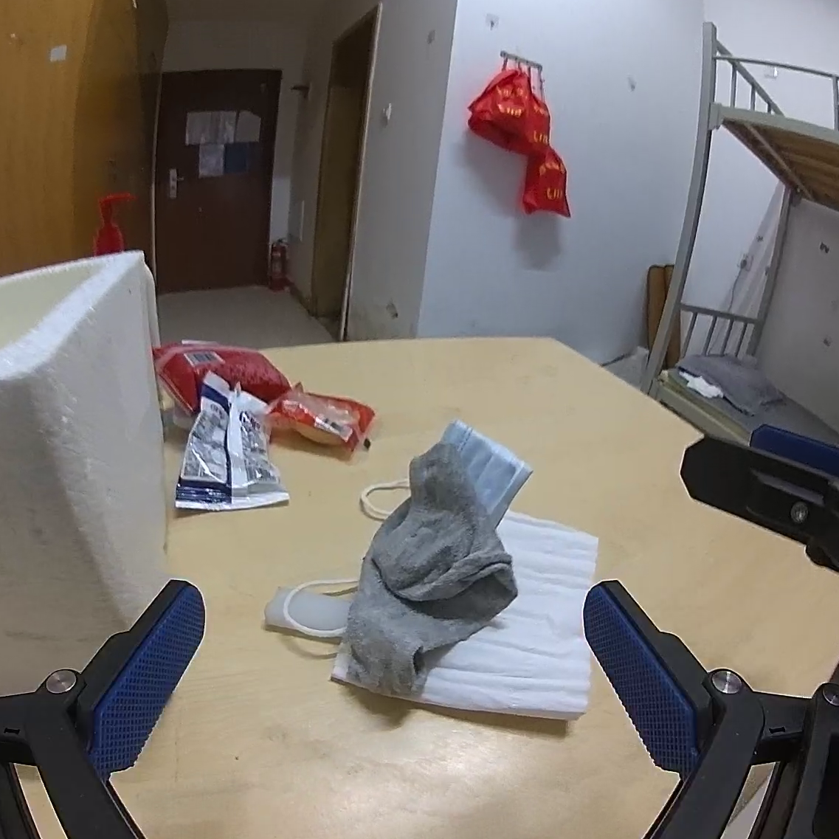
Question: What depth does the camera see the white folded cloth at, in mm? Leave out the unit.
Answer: 217

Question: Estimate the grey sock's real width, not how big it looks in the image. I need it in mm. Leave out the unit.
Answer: 73

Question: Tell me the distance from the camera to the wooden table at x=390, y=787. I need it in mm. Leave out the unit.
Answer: 149

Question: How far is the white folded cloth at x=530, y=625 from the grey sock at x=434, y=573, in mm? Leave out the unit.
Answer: 62

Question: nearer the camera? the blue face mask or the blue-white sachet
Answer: blue face mask

